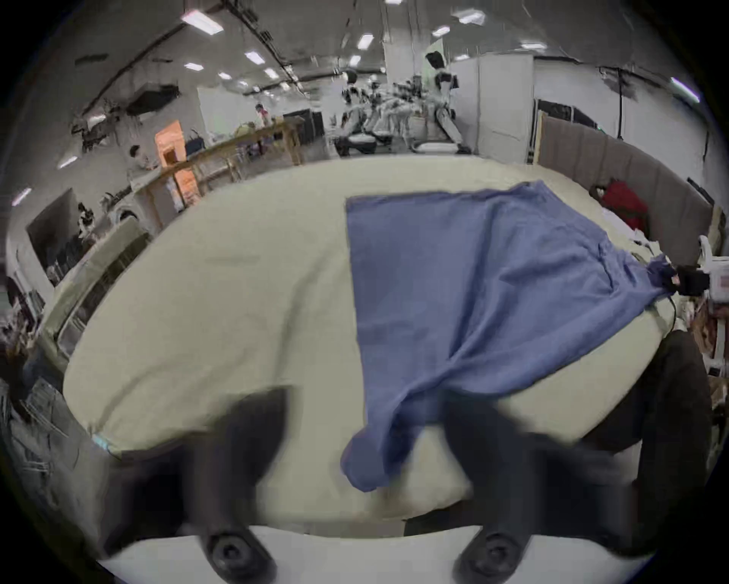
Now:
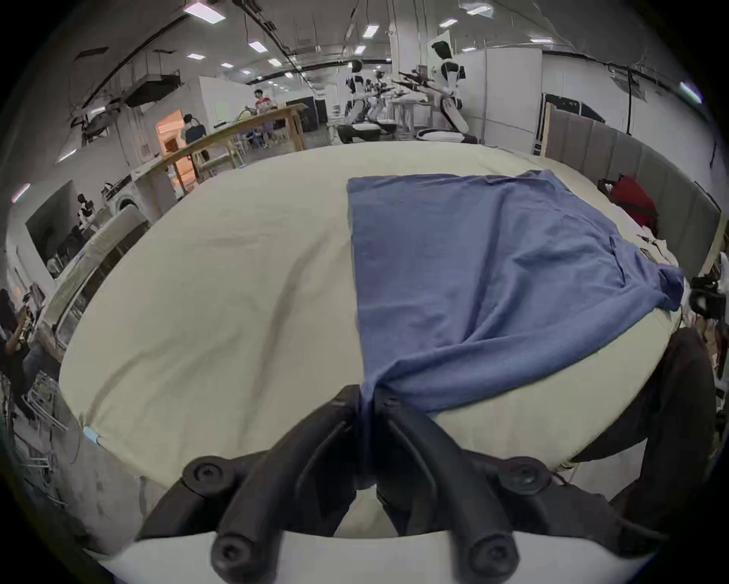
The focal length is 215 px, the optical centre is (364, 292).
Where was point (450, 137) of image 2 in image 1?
[444, 149]
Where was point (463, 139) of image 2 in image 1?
[457, 150]
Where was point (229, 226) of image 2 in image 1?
[232, 244]
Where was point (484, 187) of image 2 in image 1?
[476, 203]
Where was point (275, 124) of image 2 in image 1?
[273, 137]
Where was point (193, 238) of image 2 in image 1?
[196, 254]
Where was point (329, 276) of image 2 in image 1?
[331, 296]
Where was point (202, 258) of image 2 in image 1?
[207, 276]
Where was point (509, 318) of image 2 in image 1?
[497, 331]
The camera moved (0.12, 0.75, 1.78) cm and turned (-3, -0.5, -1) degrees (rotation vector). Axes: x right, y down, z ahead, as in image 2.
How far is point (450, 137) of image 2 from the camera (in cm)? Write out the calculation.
Same point in image 1: (444, 149)
Lens distortion: too large to triangulate
Depth by eye ≈ 187.6 cm
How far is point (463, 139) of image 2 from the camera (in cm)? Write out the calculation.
Same point in image 1: (457, 150)
Lens distortion: too large to triangulate
Depth by eye ≈ 185.8 cm
